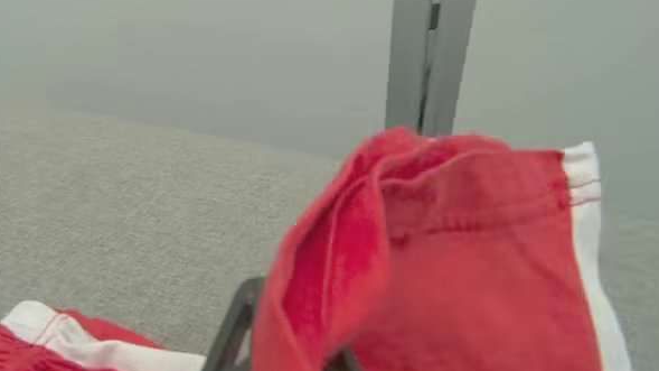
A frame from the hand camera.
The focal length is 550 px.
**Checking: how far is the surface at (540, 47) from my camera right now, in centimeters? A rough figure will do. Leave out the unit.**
56

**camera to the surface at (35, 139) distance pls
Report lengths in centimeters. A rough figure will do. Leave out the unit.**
39

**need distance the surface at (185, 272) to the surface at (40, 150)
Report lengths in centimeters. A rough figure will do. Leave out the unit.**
19

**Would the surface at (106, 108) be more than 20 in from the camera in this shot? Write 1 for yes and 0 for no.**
1

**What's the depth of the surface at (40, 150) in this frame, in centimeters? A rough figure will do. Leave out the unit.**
37

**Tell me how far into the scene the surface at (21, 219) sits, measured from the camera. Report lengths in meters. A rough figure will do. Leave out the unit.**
0.30

